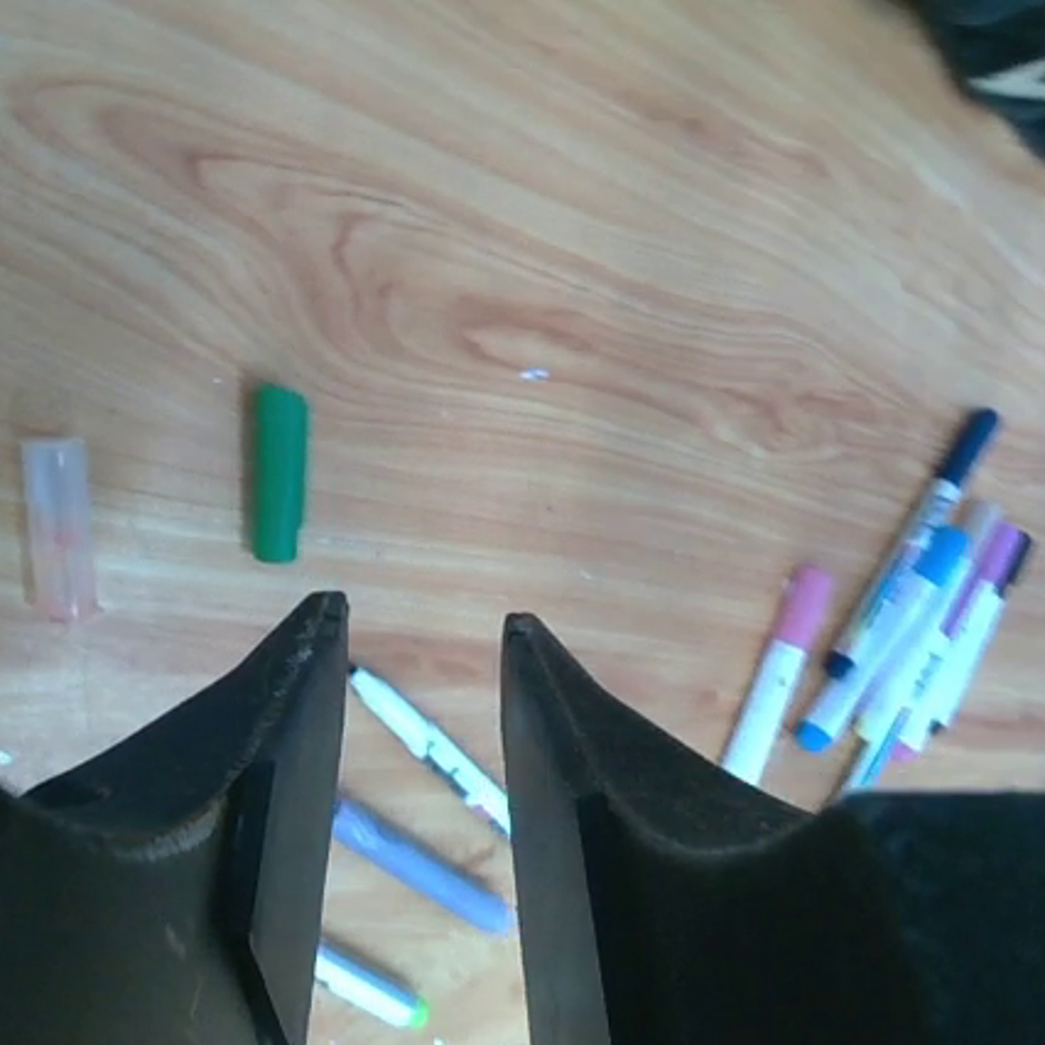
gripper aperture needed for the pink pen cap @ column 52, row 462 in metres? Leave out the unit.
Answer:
0.013
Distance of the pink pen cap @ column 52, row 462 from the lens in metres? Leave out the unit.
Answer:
0.196
